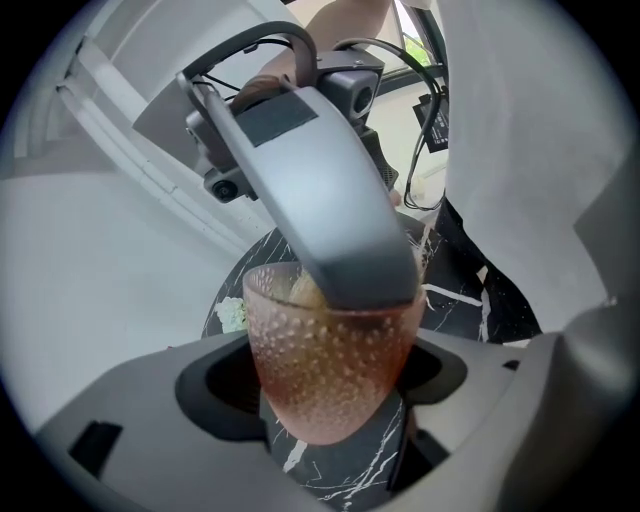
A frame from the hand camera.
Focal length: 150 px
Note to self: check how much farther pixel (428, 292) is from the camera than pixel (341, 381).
around 132 mm
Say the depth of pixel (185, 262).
around 658 mm
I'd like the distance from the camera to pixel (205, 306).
around 662 mm
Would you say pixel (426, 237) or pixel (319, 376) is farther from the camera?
pixel (426, 237)
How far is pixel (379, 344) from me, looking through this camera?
around 60 mm
